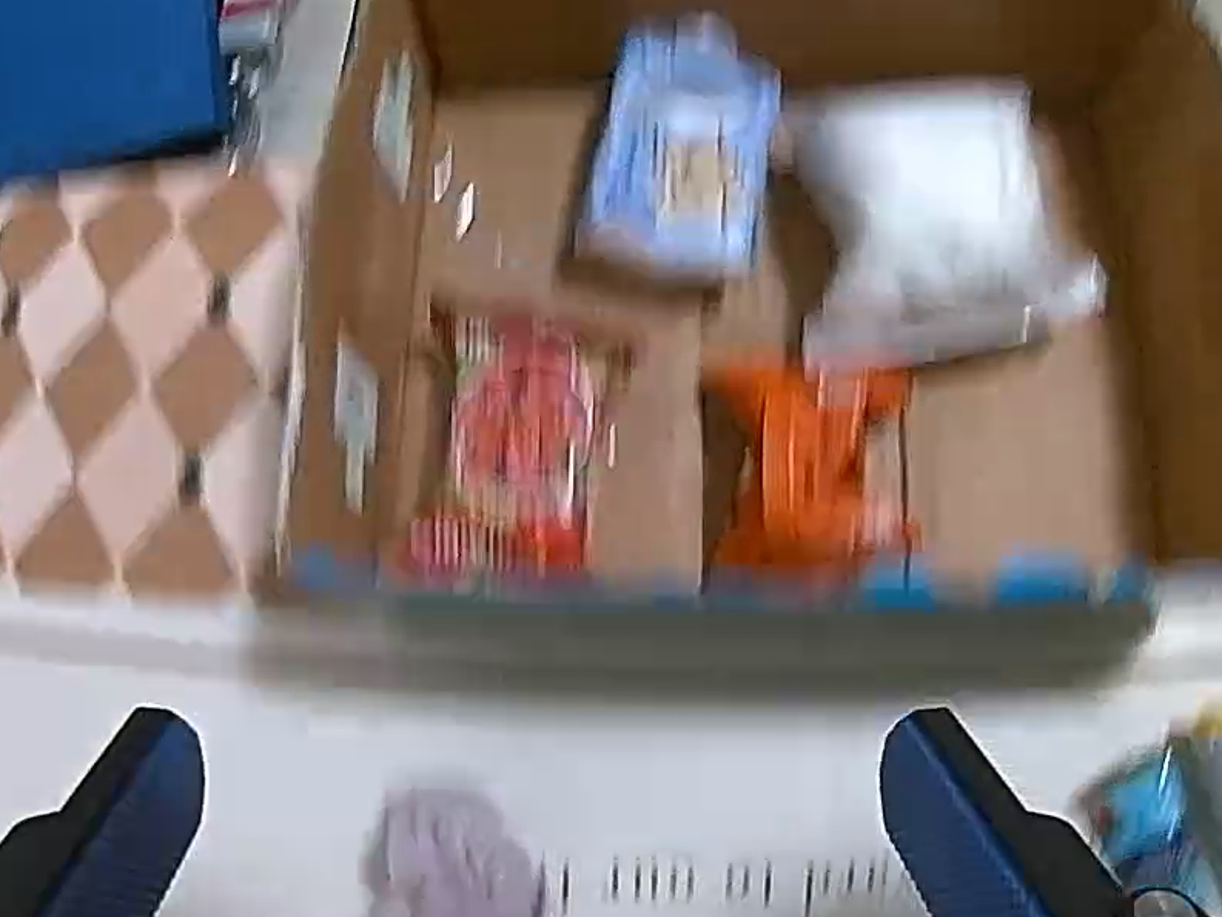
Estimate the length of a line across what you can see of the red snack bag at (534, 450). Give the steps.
Real size ≈ 4.7 cm
Edge pixels: (448, 440), (590, 458)
Apparent size = sqrt((590 - 448)^2 + (458 - 440)^2) = 143 px
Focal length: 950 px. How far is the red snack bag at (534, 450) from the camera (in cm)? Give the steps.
Distance from the camera = focal length * real size / apparent size = 950 * 4.7 / 143 = 31.2 cm
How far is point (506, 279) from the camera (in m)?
0.373
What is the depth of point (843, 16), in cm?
34.1
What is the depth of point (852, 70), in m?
0.370
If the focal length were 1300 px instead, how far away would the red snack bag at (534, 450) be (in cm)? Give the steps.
Distance from the camera = focal length * real size / apparent size = 1300 * 4.7 / 143 = 42.7 cm
